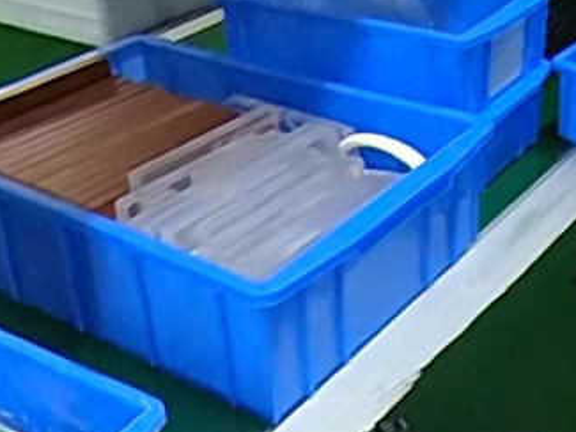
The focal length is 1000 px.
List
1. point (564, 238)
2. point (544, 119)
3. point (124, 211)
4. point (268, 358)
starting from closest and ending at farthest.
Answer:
point (268, 358), point (124, 211), point (564, 238), point (544, 119)

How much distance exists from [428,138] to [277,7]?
0.471 feet

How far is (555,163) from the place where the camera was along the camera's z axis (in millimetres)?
671

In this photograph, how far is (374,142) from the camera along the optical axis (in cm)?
55.6

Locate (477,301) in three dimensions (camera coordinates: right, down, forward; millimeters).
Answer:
(104, 47, 546)

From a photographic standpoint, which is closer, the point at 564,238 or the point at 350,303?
the point at 350,303

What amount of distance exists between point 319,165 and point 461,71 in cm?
10.7

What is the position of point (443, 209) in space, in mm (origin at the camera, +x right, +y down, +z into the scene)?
(86, -3, 545)

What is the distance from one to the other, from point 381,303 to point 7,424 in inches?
7.49

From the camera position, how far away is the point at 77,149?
0.623 metres

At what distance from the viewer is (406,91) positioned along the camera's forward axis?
0.607 meters

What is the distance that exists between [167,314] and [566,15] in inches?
19.08

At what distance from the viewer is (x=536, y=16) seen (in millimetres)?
635

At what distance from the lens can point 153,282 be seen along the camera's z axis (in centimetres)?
48.8

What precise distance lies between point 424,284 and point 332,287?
0.288ft

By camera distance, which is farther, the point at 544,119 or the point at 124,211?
the point at 544,119

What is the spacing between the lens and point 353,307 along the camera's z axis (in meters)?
0.500

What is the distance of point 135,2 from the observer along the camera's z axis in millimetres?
953

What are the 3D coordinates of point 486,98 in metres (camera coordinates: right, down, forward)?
(0.122, -0.072, 0.606)

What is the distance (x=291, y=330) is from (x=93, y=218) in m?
0.114

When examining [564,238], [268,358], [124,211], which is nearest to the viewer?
[268,358]

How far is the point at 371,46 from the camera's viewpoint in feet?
1.986

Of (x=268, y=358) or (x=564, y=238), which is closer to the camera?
(x=268, y=358)
